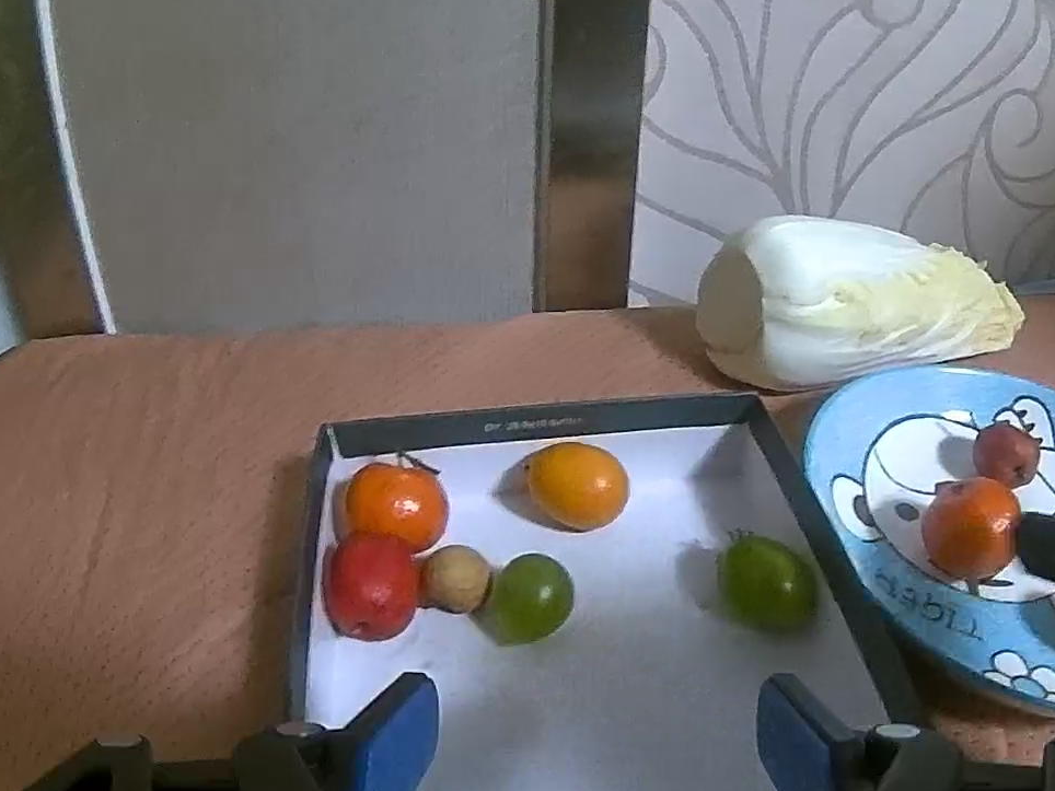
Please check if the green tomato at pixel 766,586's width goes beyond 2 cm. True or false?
true

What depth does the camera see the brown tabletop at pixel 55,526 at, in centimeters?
29.2 cm

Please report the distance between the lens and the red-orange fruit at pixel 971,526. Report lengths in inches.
10.9 in

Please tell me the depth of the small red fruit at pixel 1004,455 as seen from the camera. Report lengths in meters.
0.324 m

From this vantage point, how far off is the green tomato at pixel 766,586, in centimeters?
26.5 cm

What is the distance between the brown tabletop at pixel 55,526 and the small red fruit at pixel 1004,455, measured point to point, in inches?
16.0 in

